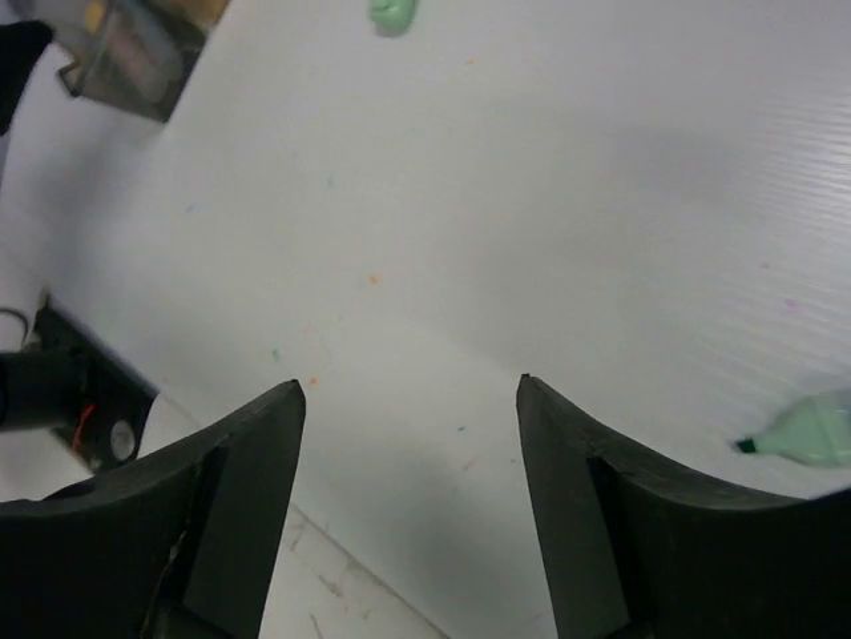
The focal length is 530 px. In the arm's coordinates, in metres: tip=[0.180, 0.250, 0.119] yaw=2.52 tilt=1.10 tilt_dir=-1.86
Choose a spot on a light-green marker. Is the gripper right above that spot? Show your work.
Light-green marker: at (811, 433)
Where the gripper would land: (538, 389)
Error right in the picture ≈ 0.096 m
Error up in the picture ≈ -0.015 m
Picture right, in the arm's axes = (cos(yaw), sin(yaw)) = (cos(2.52), sin(2.52)) = (-0.813, 0.582)
Picture up, in the arm's axes = (-sin(yaw), cos(yaw)) = (-0.582, -0.813)
Move = error right × picture right + error up × picture up = 0.096 × (-0.813, 0.582) + (-0.015) × (-0.582, -0.813) = (-0.069, 0.068) m
Goal = tip + move = (0.180, 0.250) + (-0.069, 0.068) = (0.111, 0.318) m
Length of the move = √((-0.069)² + 0.068²) = 0.097 m
Lined up (within 0.02 m)? 0.097 ≥ 0.02, so no
